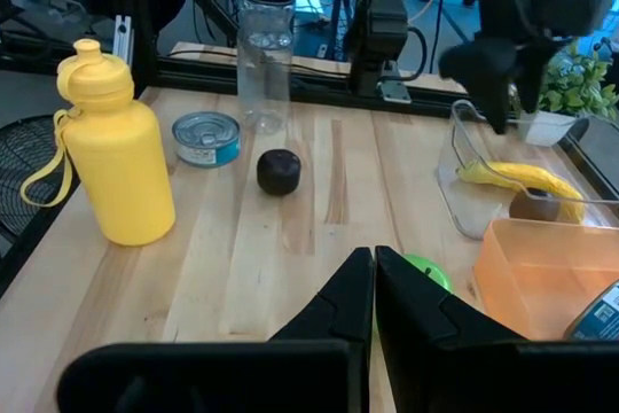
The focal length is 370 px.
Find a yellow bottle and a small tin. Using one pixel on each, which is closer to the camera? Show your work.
Yellow bottle: pixel (108, 130), depth ≈ 29.4 cm
Small tin: pixel (204, 130), depth ≈ 48.9 cm
Comparison: 29.4 < 48.9
Closer: yellow bottle
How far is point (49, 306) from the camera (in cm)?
32.2
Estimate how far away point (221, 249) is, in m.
0.395
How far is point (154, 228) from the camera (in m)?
0.376
